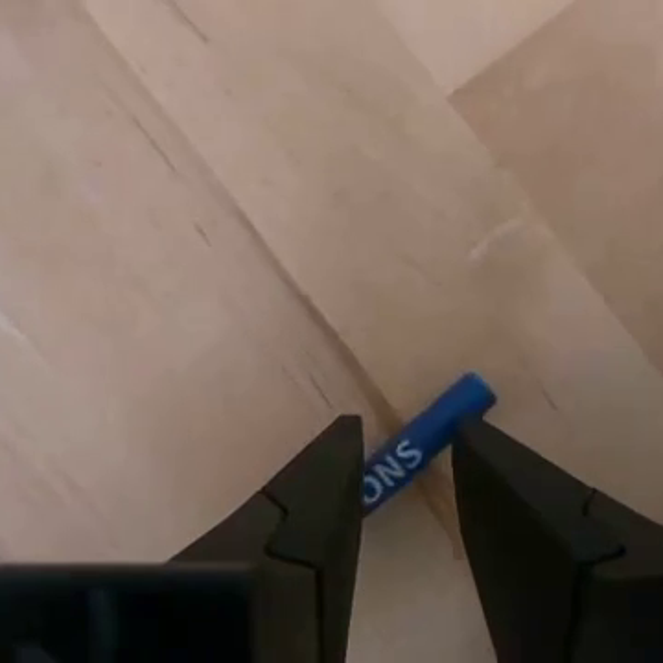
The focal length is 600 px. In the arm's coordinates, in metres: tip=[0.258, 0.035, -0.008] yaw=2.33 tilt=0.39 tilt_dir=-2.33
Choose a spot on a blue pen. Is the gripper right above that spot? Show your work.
Blue pen: at (404, 457)
Where the gripper would land: (419, 438)
Gap right in the picture: about -0.003 m
Gap up in the picture: about -0.003 m
Picture right, in the arm's axes = (cos(yaw), sin(yaw)) = (cos(2.33), sin(2.33)) = (-0.688, 0.725)
Picture up, in the arm's axes = (-sin(yaw), cos(yaw)) = (-0.725, -0.688)
Move = gap right * picture right + gap up * picture up = -0.003 * (-0.688, 0.725) + (-0.003) * (-0.725, -0.688) = (0.004, 0.000) m
Target = tip + move = (0.258, 0.035) + (0.004, 0.000) = (0.262, 0.035) m
Length of the move = sqrt(0.004^2 + 0.000^2) = 0.004 m
Lined up (within 0.02 m)? 0.004 < 0.02, so yes
